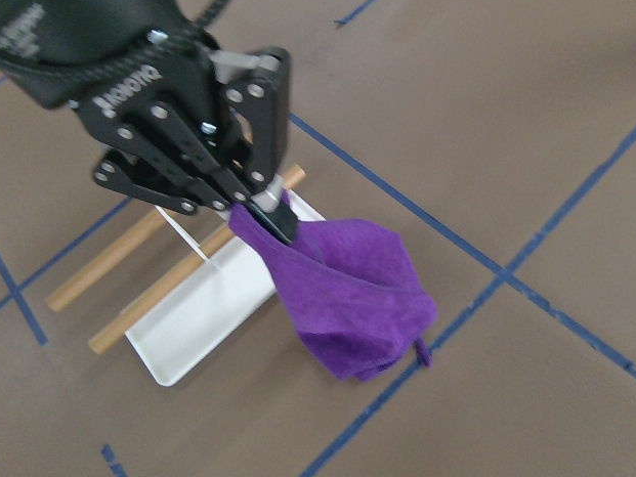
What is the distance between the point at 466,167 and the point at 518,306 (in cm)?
16.7

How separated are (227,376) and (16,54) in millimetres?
366

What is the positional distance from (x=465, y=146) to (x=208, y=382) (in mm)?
380

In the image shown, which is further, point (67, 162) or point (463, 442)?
point (67, 162)

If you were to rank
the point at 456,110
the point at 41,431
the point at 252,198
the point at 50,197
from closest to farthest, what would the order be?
the point at 252,198
the point at 41,431
the point at 456,110
the point at 50,197

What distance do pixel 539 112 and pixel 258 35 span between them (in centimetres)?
41.2

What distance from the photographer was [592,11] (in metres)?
0.59

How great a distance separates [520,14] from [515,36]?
0.04 metres

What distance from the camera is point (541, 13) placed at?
606mm

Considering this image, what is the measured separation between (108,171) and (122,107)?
0.157 ft

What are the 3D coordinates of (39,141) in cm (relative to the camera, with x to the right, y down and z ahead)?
(-41.6, -14.5, 70.7)

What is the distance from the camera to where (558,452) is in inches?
15.27

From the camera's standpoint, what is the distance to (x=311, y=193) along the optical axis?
0.56 m

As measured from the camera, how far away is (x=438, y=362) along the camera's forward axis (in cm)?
44.1

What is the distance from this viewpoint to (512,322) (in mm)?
442

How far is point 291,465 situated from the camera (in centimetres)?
42.8

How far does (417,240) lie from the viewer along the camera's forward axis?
502mm

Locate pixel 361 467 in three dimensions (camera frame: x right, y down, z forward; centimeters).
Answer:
(3.8, 20.1, 41.5)

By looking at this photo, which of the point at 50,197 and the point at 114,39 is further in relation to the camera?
the point at 50,197

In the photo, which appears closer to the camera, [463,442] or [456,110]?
[463,442]

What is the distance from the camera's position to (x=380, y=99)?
599mm

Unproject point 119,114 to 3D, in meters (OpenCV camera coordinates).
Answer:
(-0.088, -0.055, 0.211)

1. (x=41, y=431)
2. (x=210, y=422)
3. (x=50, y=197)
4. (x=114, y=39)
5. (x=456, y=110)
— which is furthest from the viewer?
(x=50, y=197)
